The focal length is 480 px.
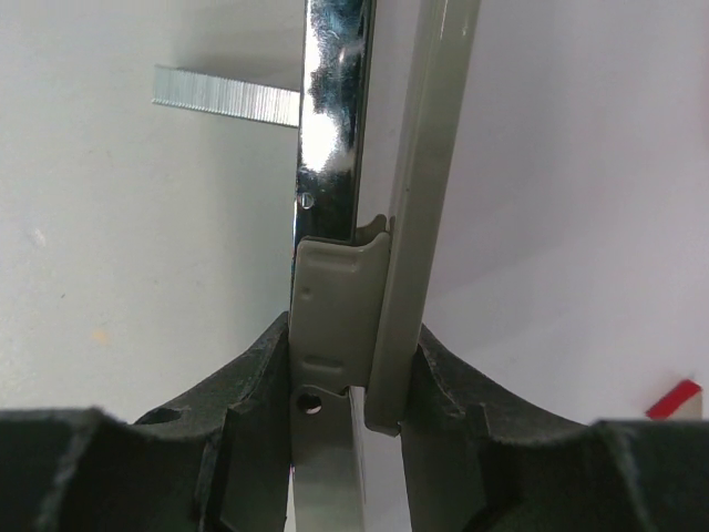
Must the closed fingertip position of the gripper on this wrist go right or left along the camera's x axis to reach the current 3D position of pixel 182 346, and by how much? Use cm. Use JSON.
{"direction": "left", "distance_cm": 4.8}

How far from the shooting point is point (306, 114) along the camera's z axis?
0.103 metres

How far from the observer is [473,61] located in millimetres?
145

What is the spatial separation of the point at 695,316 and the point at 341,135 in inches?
10.32

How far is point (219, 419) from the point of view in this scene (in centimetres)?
7.0

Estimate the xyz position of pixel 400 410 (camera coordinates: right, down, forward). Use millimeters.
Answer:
(11, 35, 114)

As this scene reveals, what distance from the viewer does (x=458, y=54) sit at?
3.48 inches

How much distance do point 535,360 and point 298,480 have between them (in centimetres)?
13.4

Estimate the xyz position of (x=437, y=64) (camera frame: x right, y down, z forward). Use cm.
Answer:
(1.5, -3.8, 8.9)

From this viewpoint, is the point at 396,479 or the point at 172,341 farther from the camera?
the point at 396,479

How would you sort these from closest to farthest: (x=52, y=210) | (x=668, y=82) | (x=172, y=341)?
1. (x=52, y=210)
2. (x=172, y=341)
3. (x=668, y=82)

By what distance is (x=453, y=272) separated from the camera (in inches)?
6.85

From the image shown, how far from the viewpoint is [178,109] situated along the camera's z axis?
0.115 m

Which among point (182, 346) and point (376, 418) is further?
point (182, 346)

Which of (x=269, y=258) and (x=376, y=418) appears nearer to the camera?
(x=376, y=418)

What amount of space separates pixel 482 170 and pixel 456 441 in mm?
115

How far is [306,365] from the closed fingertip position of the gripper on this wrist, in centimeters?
3.6

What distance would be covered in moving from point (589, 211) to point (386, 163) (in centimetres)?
10.0

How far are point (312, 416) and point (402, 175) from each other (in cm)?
6.3

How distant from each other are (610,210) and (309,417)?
0.156 metres

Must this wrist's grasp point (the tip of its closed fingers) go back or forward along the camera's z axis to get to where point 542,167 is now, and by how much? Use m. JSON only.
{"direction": "forward", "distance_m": 0.025}

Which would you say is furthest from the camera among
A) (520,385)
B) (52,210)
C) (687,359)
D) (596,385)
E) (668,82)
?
(687,359)

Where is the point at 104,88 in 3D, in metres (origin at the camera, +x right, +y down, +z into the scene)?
(-0.056, -0.040, 0.106)

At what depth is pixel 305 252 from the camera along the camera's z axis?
0.354ft

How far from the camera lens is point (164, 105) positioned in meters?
0.113

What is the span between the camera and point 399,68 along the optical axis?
0.446 ft

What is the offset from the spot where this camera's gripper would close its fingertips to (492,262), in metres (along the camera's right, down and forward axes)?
(0.055, -0.019, 0.031)
